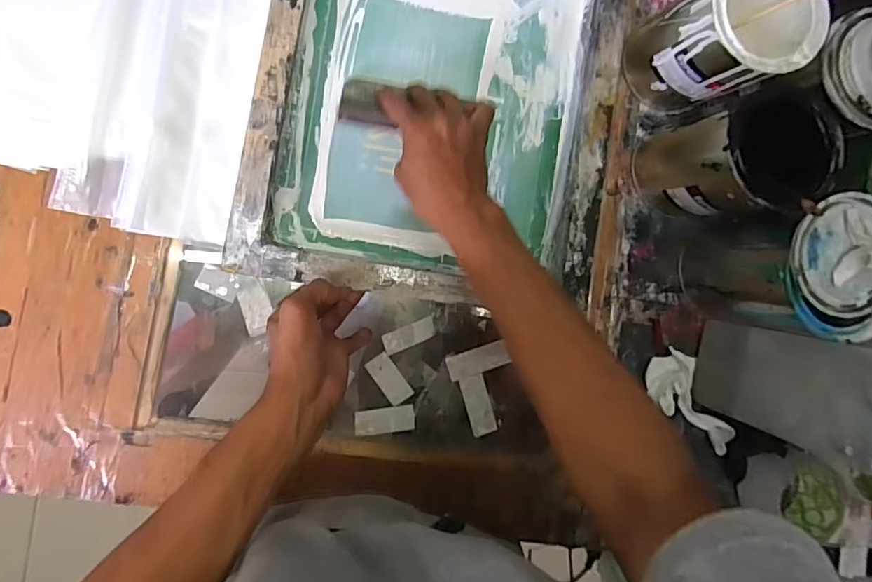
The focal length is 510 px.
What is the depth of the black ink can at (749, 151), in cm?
50.1
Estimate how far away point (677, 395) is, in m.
0.532
